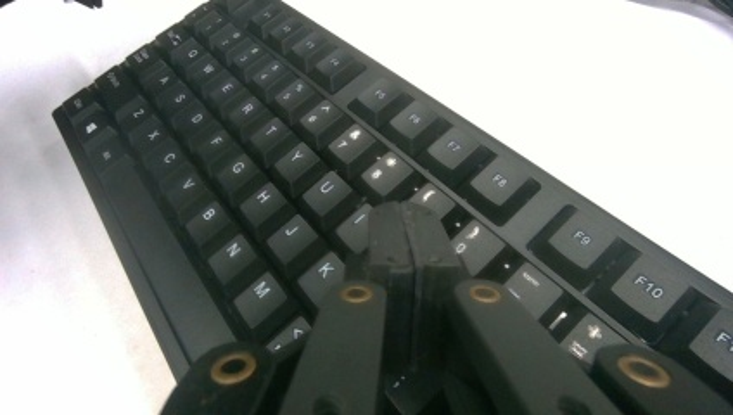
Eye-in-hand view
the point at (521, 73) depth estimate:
166 millimeters
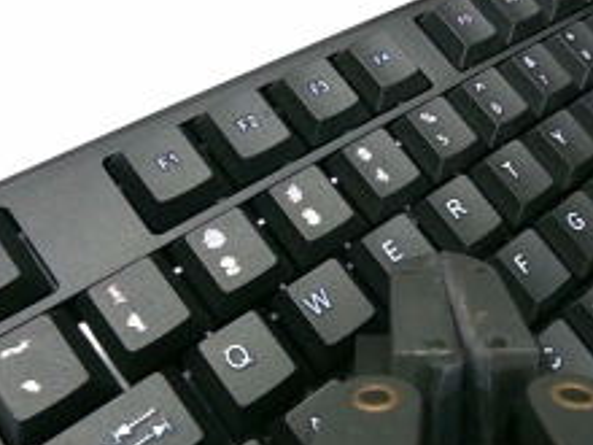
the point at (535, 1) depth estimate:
162 millimeters
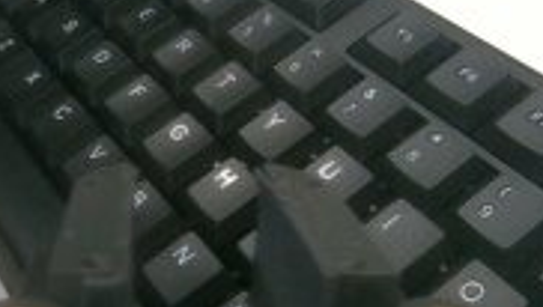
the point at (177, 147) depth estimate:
158 millimeters
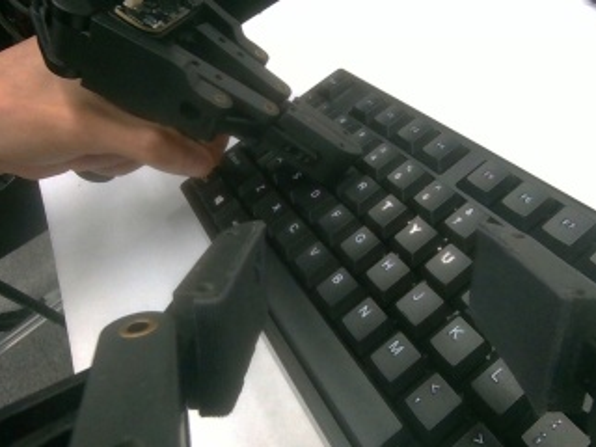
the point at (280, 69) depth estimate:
324 millimeters
